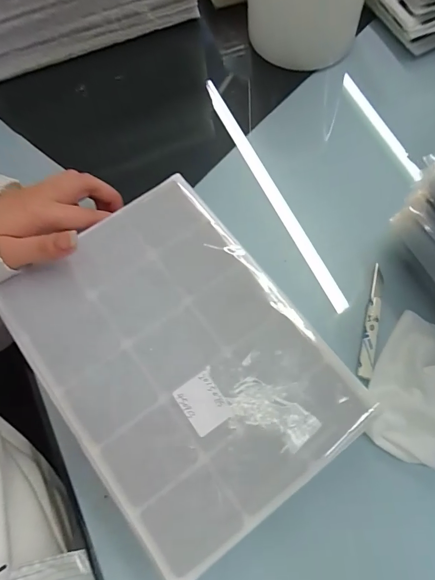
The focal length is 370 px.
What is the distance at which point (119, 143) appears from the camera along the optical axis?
57.4 centimetres

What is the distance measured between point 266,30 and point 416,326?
53.8 centimetres

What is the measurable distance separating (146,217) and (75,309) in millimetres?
99

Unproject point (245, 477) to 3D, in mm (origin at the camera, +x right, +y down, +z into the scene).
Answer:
(20, 134, 253)

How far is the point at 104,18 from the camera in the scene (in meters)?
0.451

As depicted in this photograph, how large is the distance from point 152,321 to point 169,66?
1.248 feet

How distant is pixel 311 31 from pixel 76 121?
1.224ft

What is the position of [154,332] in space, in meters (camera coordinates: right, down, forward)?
(-0.049, 0.035, 0.299)

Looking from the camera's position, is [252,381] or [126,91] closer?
[252,381]

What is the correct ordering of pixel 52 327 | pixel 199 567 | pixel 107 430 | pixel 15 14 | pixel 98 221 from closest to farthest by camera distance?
pixel 199 567 < pixel 107 430 < pixel 52 327 < pixel 98 221 < pixel 15 14

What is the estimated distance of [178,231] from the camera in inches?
13.13

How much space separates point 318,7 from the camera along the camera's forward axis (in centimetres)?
54.3

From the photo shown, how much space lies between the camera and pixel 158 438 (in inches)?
10.59

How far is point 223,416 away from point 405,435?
15.1cm

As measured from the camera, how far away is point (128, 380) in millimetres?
288

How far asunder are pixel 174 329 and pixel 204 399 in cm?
6.1

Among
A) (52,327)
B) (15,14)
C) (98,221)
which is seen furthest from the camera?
(15,14)

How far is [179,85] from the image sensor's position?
0.540 m

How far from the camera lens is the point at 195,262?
1.052ft

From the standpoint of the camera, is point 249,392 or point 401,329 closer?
point 249,392

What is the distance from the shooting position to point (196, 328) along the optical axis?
298 millimetres

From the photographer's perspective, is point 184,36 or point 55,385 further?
point 184,36

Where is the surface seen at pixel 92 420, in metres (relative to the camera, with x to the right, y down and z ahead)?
(-0.091, 0.098, 0.278)
